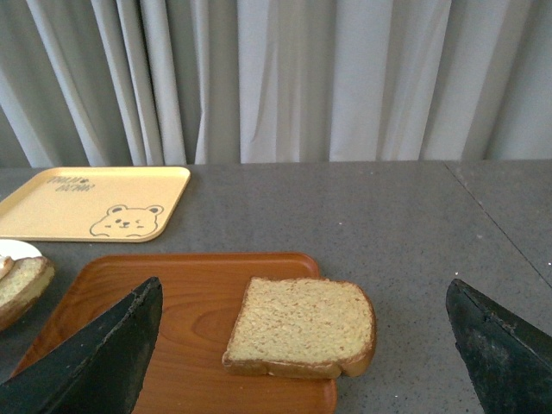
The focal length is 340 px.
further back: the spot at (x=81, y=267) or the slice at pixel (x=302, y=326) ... the spot at (x=81, y=267)
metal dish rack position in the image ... no metal dish rack in this image
